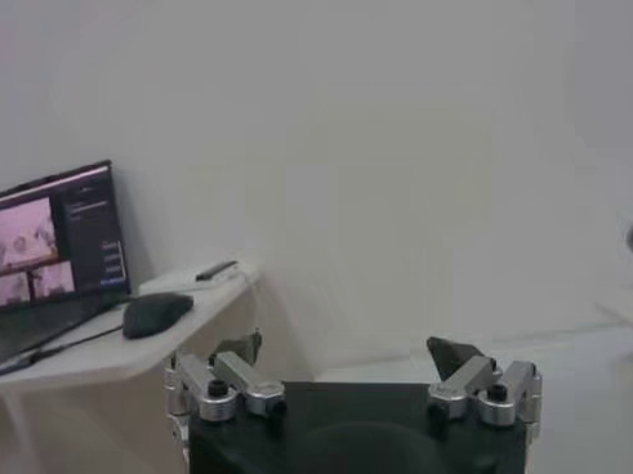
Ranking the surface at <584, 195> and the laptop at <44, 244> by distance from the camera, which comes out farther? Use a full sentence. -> Comparing how far the surface at <584, 195> and the laptop at <44, 244> are from the camera, the farther is the laptop at <44, 244>.
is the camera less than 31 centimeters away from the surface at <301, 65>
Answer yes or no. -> No.
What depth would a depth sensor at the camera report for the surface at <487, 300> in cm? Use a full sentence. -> The surface at <487, 300> lies at roughly 67 centimeters from the camera.
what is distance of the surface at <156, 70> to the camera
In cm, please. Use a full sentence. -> Measured from the camera, the surface at <156, 70> is 75 centimeters away.
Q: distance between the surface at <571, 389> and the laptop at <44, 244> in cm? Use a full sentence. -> In the real scene, the surface at <571, 389> and the laptop at <44, 244> are separated by 91 centimeters, point to point.
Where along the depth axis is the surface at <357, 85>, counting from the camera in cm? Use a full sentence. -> The depth at the surface at <357, 85> is 67 centimeters.
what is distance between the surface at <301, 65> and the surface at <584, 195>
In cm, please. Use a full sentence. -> The distance of the surface at <301, 65> from the surface at <584, 195> is about 48 centimeters.
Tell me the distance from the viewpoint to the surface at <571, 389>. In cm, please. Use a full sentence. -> Measured from the camera, the surface at <571, 389> is 52 centimeters away.
